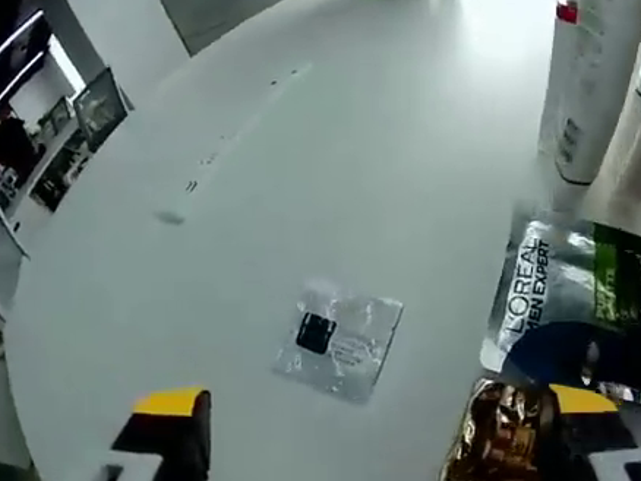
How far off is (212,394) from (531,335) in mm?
201

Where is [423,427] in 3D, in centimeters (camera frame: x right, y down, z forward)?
(5.0, 9.7, 13.1)

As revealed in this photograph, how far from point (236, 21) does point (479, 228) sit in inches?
125.21

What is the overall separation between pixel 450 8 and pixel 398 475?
0.687 meters

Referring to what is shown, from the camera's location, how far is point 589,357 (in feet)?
0.359

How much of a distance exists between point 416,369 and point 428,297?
0.043 m

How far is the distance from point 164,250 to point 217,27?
3.164 metres

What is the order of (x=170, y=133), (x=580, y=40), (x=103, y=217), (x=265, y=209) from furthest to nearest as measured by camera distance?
1. (x=170, y=133)
2. (x=103, y=217)
3. (x=265, y=209)
4. (x=580, y=40)

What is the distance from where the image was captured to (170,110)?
1.699 feet

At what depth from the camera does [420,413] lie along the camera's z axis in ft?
0.447

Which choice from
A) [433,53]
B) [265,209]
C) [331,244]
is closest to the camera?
[331,244]

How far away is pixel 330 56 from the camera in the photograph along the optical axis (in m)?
0.404

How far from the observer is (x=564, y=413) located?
6.0cm

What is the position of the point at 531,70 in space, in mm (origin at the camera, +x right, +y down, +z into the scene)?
(236, -205, 257)

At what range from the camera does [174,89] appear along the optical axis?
602 millimetres

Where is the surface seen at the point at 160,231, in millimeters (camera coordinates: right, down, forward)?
(-172, -11, 299)

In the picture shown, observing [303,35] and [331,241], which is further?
[303,35]

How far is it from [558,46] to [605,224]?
125 millimetres

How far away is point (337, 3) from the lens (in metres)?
0.630

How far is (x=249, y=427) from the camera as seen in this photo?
0.532 ft

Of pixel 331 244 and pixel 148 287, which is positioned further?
pixel 148 287

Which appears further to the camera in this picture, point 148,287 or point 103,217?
point 103,217

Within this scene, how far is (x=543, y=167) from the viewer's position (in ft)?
0.612
